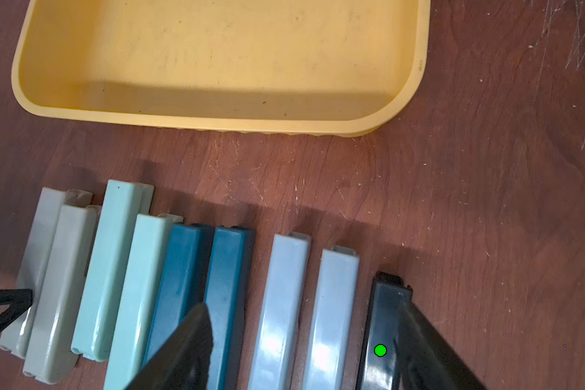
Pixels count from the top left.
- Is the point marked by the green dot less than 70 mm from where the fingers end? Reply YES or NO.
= NO
